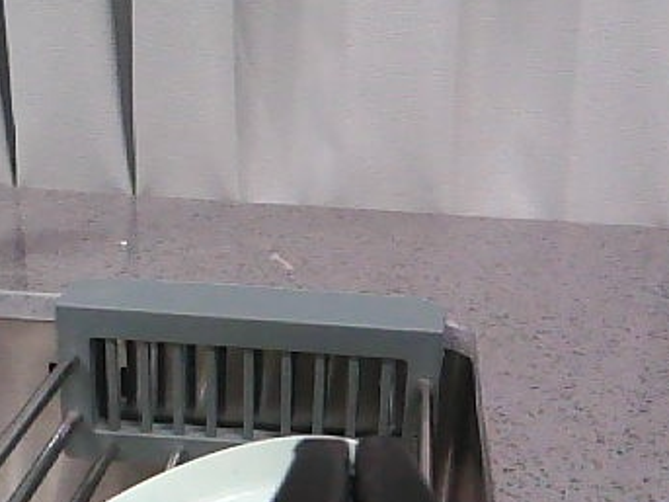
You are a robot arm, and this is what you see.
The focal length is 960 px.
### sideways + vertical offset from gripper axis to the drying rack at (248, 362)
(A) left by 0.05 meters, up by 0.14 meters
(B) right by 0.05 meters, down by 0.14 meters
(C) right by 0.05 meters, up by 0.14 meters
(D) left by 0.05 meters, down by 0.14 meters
D

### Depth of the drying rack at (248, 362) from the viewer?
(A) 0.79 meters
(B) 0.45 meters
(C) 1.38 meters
B

